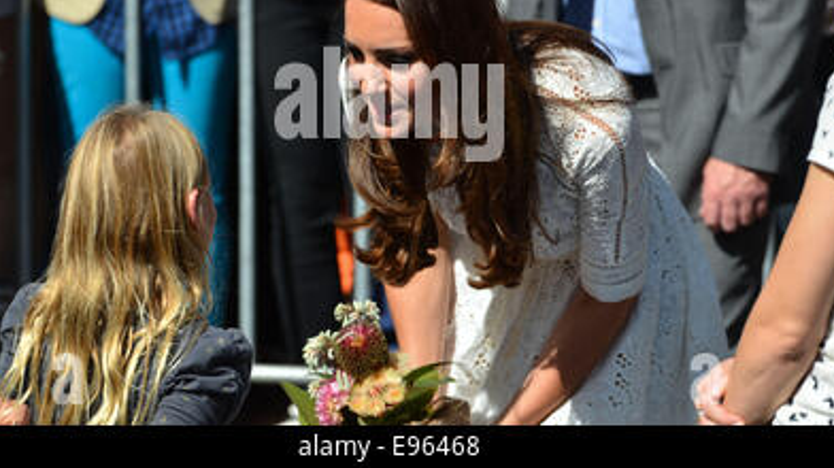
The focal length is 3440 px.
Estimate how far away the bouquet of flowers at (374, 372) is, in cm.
527.3
